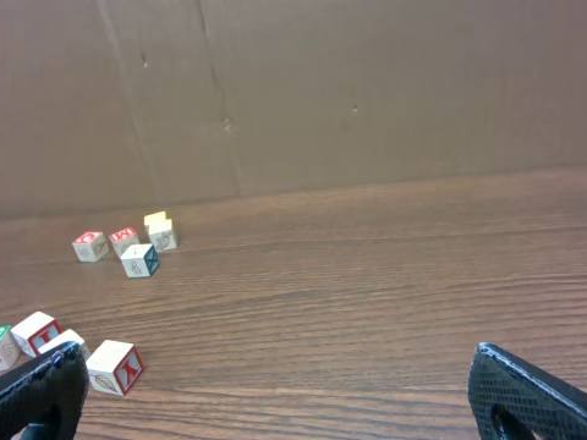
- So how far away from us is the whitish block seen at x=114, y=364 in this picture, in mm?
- 316 mm
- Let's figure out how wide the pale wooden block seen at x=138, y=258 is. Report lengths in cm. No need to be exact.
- 4 cm
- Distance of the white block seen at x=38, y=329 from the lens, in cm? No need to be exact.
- 37 cm
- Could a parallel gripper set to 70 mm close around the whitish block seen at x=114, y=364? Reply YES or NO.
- YES
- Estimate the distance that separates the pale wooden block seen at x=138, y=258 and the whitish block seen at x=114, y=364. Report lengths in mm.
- 170 mm
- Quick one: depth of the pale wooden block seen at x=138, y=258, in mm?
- 467 mm
